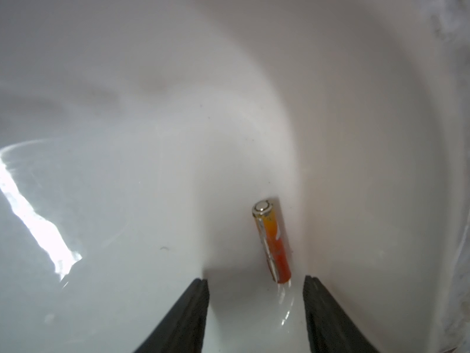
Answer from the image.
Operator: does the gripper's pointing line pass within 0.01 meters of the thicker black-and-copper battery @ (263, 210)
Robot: No.
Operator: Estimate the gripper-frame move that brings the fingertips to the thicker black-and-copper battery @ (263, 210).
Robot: Right: 0.003 meters, up: 0.031 meters, forward: 0.016 meters.
